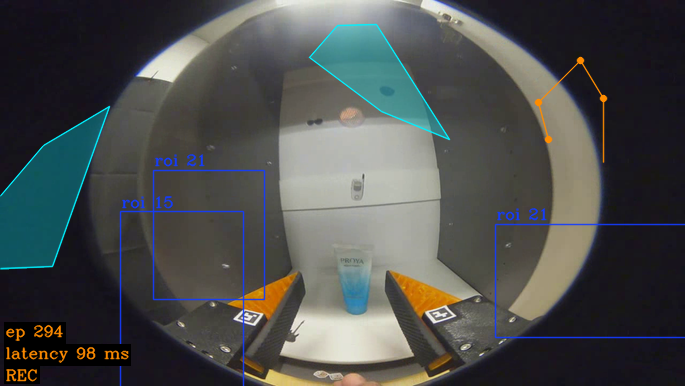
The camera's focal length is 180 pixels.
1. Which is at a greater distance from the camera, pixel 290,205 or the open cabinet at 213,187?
pixel 290,205
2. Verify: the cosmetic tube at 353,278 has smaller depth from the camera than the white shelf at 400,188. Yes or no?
yes
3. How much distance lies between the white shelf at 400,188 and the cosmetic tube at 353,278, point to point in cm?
around 23 cm
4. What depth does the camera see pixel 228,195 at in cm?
around 19 cm
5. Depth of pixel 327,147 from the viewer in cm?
around 35 cm
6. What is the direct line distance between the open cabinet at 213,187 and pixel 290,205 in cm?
around 20 cm
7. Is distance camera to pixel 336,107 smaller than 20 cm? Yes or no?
no
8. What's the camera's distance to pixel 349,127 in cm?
around 35 cm
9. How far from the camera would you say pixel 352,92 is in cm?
around 35 cm
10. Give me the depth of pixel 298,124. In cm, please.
around 36 cm
